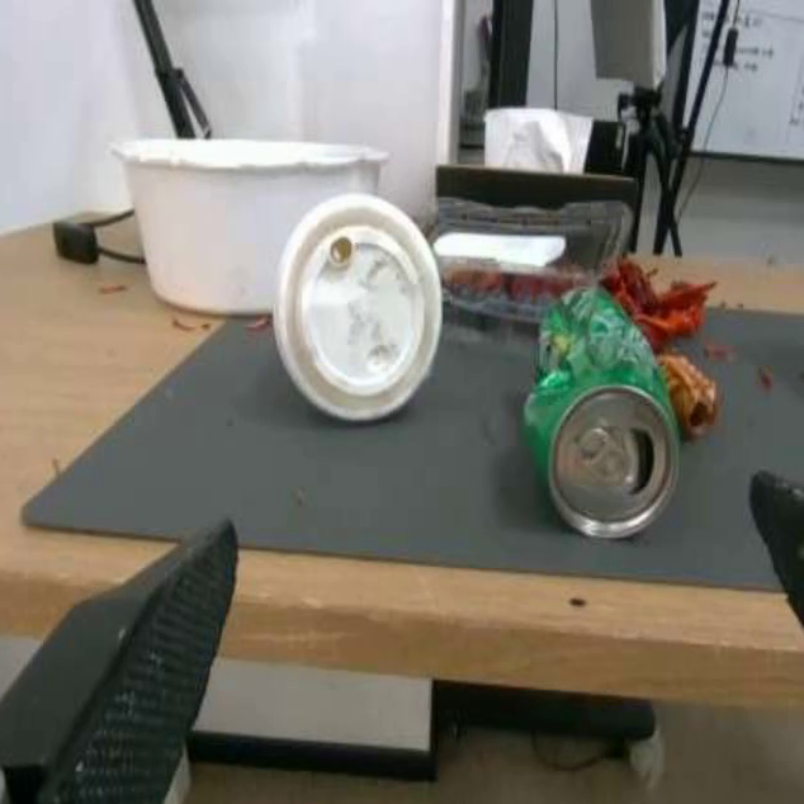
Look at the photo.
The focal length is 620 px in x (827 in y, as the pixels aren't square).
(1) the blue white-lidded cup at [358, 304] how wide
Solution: It measures about 9.0 cm.
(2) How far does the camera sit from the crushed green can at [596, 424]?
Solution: I'd say 25.5 cm.
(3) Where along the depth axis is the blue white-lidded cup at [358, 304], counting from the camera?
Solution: That's 32.5 cm.
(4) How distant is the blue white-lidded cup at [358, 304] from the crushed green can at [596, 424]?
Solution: The distance is about 13.8 cm.
